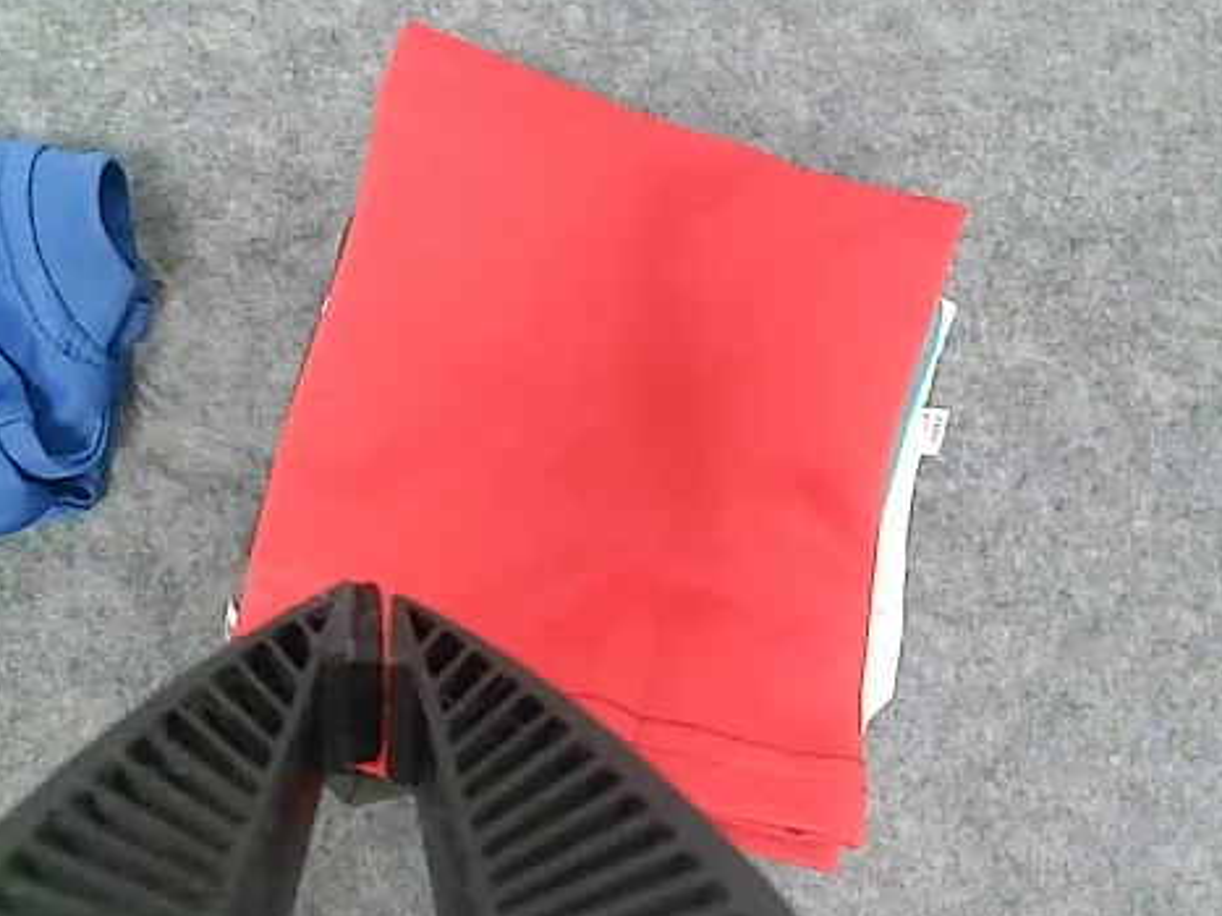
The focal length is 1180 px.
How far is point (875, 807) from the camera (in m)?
0.353
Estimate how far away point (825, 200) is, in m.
0.290
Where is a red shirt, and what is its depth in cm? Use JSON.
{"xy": [624, 401], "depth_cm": 28.4}
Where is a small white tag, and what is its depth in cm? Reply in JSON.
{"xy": [935, 430], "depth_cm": 34.6}
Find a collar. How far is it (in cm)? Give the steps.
Position in the image: (87, 231)
Endpoints: (51, 147), (97, 362)
Apparent size = sqrt((97 - 51)^2 + (362 - 147)^2) = 220 px
Actual size ≈ 5.4 cm
Depth = focal length * actual size / apparent size = 1180 * 5.4 / 220 = 29.0 cm
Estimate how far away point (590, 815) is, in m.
0.096
